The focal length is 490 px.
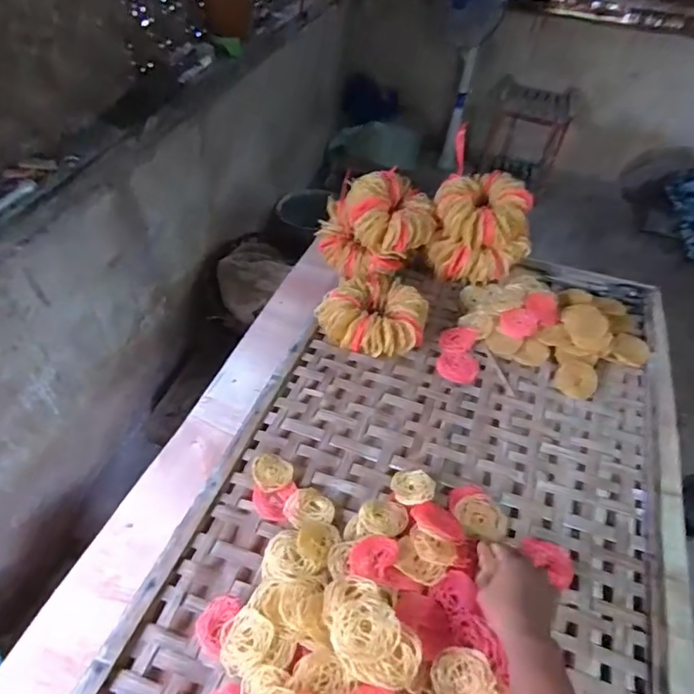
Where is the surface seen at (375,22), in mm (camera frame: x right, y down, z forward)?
(130, -1475, 2232)

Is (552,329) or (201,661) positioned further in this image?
(552,329)

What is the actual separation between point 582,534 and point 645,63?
223.6 cm

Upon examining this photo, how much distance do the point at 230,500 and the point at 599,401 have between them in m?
0.62

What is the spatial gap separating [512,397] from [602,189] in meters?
1.96

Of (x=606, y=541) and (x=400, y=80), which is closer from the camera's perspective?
(x=606, y=541)

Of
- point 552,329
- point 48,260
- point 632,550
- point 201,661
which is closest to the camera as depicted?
point 201,661

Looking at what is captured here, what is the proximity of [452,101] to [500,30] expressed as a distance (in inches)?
13.04

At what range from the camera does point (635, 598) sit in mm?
649

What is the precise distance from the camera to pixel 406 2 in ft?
7.13

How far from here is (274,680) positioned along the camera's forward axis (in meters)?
0.54

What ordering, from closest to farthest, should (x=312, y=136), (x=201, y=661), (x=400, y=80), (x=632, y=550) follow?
(x=201, y=661) → (x=632, y=550) → (x=312, y=136) → (x=400, y=80)

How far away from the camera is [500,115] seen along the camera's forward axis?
2.32 metres

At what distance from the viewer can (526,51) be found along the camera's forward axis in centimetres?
216.3

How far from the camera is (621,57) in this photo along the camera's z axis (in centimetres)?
210.4

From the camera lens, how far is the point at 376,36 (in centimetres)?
227.0

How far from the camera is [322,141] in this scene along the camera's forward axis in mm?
2198

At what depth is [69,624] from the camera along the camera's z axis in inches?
23.57

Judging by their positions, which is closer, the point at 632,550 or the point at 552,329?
the point at 632,550

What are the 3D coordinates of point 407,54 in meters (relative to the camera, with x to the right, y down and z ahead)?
(0.285, -1.369, 2.302)

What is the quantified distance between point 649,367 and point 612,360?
2.99 inches

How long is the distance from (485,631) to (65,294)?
41.97 inches

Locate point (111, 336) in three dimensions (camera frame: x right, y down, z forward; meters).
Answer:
(-0.628, -0.027, 1.308)
